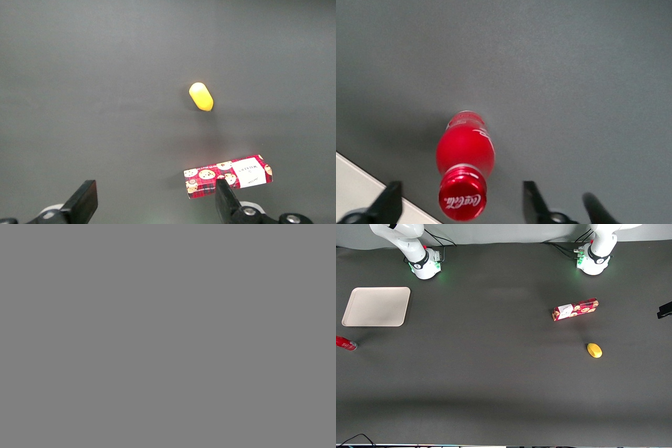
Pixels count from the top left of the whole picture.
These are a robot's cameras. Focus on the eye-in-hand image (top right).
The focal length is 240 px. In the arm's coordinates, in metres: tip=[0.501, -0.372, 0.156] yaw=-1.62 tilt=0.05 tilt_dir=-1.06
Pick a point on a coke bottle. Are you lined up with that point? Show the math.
Coke bottle: at (465, 153)
Going straight down, the gripper lands at: (459, 188)
Error right in the picture ~ 0.004 m
Error up in the picture ~ 0.020 m
Picture right, in the arm's axes = (cos(yaw), sin(yaw)) = (cos(-1.62), sin(-1.62)) = (-0.049, -0.999)
Picture up, in the arm's axes = (-sin(yaw), cos(yaw)) = (0.999, -0.049)
Move = error right * picture right + error up * picture up = 0.004 * (-0.049, -0.999) + 0.020 * (0.999, -0.049) = (0.020, -0.005) m
Goal = tip + move = (0.501, -0.372) + (0.020, -0.005) = (0.521, -0.377) m
Length of the move = sqrt(0.020**2 + (-0.005)**2) = 0.021 m
Lined up (within 0.02 m)? 0.021 >= 0.02, so no
